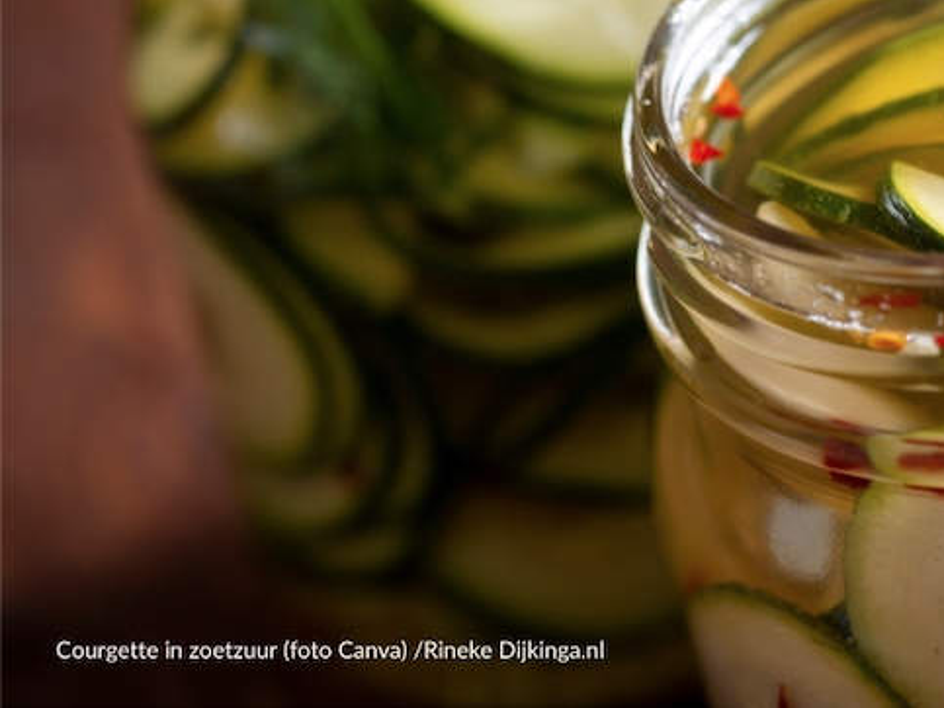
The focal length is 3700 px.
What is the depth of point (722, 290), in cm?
36.5
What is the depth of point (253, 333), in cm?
48.0
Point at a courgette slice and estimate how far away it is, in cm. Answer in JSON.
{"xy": [554, 566], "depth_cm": 47.5}
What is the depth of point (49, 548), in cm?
53.5
